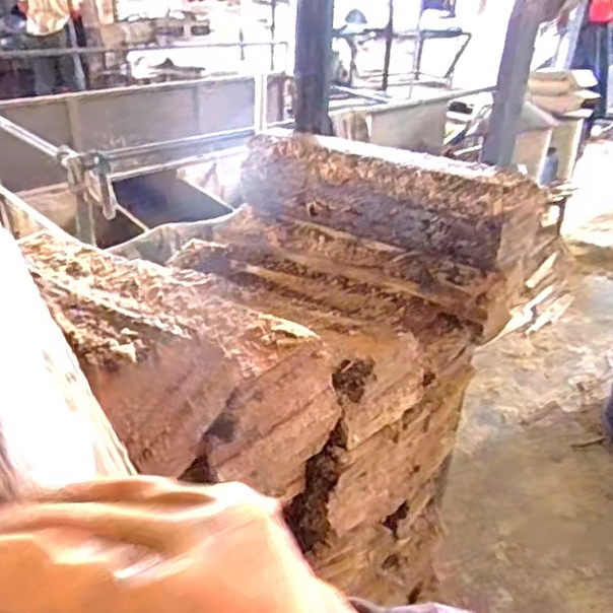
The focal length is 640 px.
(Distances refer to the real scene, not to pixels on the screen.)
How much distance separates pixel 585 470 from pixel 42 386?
7.963ft

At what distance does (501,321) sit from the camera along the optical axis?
1023 millimetres

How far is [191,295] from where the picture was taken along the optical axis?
732 mm

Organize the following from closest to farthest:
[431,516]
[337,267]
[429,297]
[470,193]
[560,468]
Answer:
[470,193] → [429,297] → [337,267] → [431,516] → [560,468]

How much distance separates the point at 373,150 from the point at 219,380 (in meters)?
0.628

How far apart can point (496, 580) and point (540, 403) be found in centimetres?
107.6

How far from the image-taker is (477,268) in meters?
0.949

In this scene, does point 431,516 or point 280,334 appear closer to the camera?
point 280,334

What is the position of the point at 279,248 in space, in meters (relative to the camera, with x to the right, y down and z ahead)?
(-0.049, -0.107, 1.173)

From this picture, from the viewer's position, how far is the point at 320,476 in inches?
32.36

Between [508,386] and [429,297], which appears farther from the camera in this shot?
[508,386]

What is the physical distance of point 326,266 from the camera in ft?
3.660

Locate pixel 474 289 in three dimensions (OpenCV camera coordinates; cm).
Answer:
(25.7, -2.6, 97.9)

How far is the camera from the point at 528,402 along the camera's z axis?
2751 millimetres

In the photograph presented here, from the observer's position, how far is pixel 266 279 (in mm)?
1070

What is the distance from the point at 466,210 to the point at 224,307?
39.3cm

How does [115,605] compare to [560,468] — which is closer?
[115,605]

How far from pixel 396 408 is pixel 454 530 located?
4.540 ft

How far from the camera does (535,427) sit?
2545 millimetres

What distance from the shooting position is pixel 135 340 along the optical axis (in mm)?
491

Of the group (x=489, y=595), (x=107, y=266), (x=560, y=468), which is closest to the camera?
(x=107, y=266)

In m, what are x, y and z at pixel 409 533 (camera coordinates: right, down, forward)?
(0.214, 0.472, 1.328)

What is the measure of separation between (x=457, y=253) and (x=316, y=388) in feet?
1.267
